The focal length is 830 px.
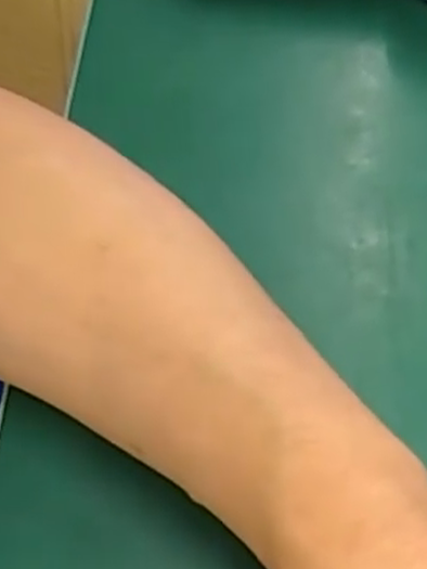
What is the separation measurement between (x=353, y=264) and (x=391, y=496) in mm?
144

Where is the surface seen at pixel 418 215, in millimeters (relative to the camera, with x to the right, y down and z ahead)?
(91, -31, 360)

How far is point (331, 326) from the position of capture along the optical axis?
337 millimetres

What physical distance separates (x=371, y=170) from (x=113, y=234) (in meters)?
0.14

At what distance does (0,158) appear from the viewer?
0.30 m

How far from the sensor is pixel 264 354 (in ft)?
0.82

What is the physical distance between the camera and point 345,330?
1.105 ft

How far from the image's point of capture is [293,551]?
0.23 metres

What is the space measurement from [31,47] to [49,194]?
0.717 feet

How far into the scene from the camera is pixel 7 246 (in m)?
0.28

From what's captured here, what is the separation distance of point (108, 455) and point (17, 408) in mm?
39

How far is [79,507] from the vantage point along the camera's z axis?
30.2 cm

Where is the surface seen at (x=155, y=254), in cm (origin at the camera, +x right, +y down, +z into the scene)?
(-1.8, -1.0, 27.3)

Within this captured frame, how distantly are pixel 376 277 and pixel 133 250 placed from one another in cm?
11.4

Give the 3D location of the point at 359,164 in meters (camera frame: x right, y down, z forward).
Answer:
(0.067, -0.055, 0.375)

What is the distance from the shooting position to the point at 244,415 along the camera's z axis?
0.23 meters

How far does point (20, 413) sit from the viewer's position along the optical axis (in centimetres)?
31.0
